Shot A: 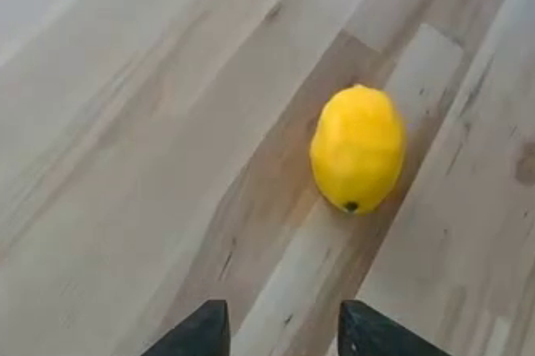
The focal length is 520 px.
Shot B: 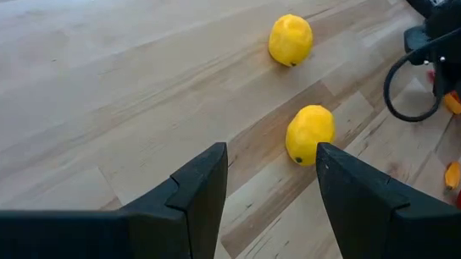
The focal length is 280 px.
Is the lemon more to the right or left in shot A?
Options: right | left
right
